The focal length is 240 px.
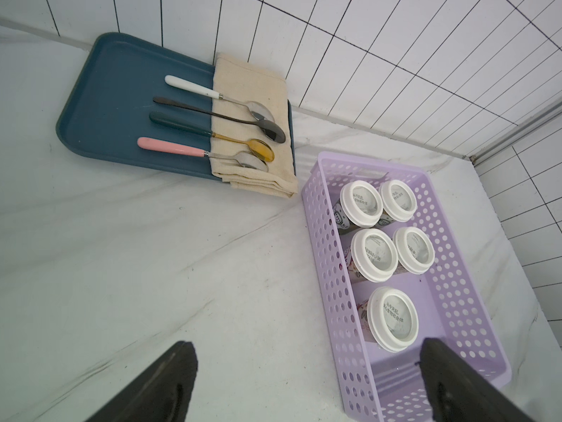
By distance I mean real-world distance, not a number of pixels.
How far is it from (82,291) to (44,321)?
33mm

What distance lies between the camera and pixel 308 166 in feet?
1.490

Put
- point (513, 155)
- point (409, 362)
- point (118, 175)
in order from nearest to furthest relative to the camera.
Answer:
1. point (118, 175)
2. point (409, 362)
3. point (513, 155)

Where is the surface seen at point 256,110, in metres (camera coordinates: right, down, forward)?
(-0.040, -0.165, 0.427)

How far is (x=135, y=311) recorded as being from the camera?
0.265m

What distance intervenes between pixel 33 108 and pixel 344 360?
0.478 m

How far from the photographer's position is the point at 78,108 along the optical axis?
332 millimetres

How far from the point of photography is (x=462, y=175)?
2.268ft

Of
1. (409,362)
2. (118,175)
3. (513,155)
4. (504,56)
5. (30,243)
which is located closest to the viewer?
(30,243)

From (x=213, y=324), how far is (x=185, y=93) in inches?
13.23

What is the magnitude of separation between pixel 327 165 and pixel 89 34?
0.408 m

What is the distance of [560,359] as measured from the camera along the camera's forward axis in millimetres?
522

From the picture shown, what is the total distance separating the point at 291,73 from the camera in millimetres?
455

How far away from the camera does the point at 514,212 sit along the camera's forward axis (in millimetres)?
643

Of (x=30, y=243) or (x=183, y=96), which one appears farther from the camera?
(x=183, y=96)

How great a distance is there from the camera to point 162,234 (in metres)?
0.308

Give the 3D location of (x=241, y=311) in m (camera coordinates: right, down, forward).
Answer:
(-0.047, 0.118, 0.303)

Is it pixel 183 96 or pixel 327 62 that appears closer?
pixel 183 96

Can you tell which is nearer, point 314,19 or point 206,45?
point 314,19

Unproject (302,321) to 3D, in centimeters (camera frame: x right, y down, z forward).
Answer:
(3.2, 14.2, 32.4)

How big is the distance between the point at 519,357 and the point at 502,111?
0.572 m

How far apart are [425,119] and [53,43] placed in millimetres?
746

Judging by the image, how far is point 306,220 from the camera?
1.300 feet
